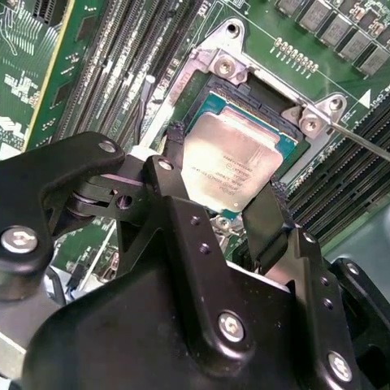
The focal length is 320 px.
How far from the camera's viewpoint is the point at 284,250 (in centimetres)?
11.9

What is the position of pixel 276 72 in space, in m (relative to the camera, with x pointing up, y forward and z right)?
(0.053, 0.138, 0.035)

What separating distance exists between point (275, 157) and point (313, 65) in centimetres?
4.1

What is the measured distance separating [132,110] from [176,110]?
0.067 feet

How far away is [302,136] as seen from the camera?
0.487ft

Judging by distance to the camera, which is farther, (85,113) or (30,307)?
(85,113)

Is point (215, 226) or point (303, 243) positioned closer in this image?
point (303, 243)

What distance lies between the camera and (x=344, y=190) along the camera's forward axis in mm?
167

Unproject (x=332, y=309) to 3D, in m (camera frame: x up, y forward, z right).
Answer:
(-0.030, 0.084, 0.036)

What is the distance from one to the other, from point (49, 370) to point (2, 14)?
0.483ft

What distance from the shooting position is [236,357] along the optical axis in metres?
0.06

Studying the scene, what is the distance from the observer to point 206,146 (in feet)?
0.46

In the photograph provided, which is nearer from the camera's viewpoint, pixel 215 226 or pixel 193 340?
pixel 193 340

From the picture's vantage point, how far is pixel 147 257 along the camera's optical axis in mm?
90

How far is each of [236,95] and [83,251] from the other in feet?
0.47

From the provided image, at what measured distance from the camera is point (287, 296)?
8.9 centimetres

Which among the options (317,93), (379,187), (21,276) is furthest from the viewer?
(379,187)

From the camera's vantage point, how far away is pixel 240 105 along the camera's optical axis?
143 millimetres

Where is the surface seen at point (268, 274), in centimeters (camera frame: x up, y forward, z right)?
(-2.9, 11.7, 2.7)

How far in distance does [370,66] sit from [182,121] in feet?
0.27

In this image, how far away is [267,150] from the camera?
0.14 meters

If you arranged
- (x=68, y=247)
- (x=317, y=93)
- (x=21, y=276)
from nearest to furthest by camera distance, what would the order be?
(x=21, y=276), (x=317, y=93), (x=68, y=247)

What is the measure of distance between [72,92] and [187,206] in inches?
3.65
